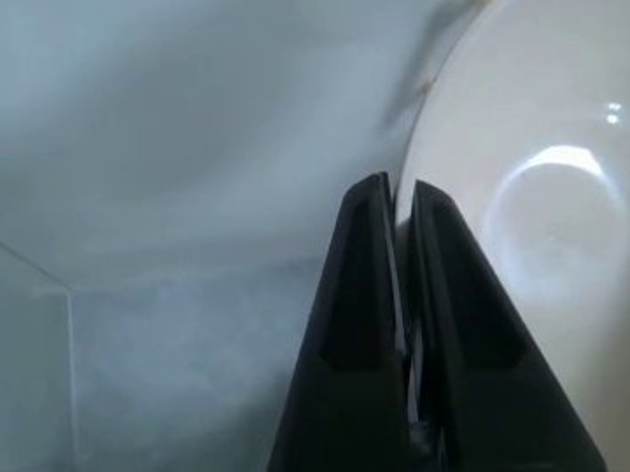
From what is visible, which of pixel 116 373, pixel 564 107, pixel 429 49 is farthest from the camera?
pixel 116 373

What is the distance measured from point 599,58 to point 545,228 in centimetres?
5.5

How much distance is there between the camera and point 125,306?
82.2 centimetres

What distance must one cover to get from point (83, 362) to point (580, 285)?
2.469ft

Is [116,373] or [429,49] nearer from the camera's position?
[429,49]

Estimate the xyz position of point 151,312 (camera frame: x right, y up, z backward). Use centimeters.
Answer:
(-22.9, -10.7, -82.6)

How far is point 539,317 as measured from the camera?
0.184 meters

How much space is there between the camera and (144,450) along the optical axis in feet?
2.602

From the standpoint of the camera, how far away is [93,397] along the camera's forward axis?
0.797 m

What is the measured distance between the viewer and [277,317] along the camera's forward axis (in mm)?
853

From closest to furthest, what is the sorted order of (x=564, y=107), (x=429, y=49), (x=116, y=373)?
1. (x=564, y=107)
2. (x=429, y=49)
3. (x=116, y=373)

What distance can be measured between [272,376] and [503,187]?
2.302 ft

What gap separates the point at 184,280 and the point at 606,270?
0.720 meters

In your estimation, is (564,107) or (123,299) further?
(123,299)

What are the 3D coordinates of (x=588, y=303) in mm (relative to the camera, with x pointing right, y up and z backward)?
(92, -23, -186)

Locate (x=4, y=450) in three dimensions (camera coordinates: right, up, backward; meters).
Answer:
(-0.311, -0.216, -0.598)

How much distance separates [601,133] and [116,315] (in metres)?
0.752

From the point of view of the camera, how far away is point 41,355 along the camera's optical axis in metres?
0.708

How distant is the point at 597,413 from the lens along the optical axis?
17.9 cm

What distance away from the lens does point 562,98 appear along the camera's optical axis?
17.0cm

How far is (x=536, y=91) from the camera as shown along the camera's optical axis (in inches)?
6.49
